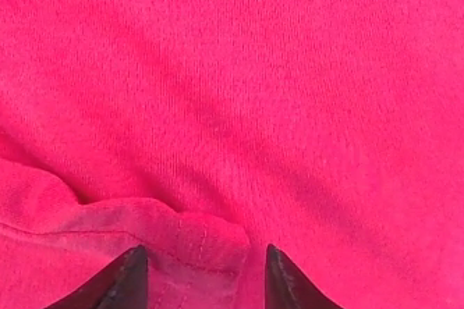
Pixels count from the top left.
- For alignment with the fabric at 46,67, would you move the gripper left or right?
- Left.
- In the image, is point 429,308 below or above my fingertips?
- Below.
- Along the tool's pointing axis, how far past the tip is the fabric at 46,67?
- 3.0cm.
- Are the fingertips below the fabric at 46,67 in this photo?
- Yes.
